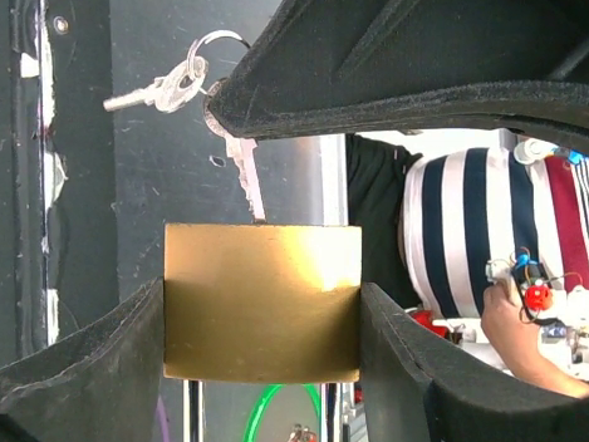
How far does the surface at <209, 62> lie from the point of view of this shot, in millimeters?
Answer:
513 mm
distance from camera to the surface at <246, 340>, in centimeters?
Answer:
13.4 cm
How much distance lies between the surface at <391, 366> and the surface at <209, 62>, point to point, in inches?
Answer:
18.6 in
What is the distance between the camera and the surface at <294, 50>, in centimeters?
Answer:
12.8 cm
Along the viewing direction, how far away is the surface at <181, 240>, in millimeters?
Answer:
138 mm
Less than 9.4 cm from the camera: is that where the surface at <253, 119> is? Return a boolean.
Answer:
False
